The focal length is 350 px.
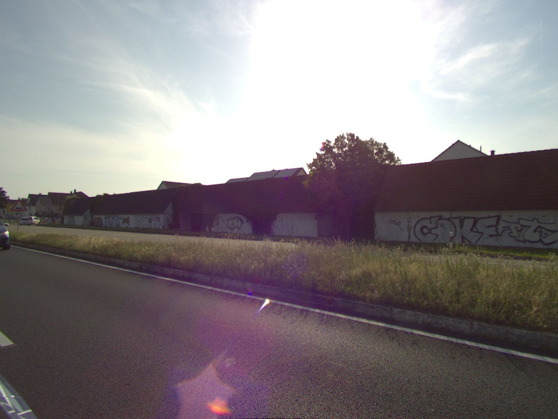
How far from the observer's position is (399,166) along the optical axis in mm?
31262

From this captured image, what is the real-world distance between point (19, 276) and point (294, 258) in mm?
7133

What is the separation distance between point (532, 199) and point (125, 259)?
24.2 meters

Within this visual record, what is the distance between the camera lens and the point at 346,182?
2898 centimetres

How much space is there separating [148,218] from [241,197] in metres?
20.9

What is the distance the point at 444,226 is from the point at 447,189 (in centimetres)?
290

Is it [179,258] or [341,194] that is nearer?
[179,258]

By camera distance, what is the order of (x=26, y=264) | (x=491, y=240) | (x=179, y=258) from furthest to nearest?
(x=491, y=240), (x=26, y=264), (x=179, y=258)

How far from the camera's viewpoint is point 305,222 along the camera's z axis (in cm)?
3447

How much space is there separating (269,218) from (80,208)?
60033 mm

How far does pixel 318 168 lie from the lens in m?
31.9

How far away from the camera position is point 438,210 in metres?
25.9

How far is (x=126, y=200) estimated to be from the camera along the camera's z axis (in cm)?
6510

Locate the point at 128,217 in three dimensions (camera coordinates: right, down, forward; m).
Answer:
(-26.32, 1.29, 60.40)

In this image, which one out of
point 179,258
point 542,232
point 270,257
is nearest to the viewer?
point 270,257

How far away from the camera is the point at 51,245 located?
14824 mm

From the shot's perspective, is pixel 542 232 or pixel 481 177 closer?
pixel 542 232

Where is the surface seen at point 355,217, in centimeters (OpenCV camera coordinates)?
(736, 72, 3374)

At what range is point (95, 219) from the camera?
230ft

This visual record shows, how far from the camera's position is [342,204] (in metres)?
29.3

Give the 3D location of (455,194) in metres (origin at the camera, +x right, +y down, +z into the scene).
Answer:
(13.04, -1.09, 25.96)

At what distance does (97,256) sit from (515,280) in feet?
38.4

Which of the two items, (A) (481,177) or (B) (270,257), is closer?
(B) (270,257)
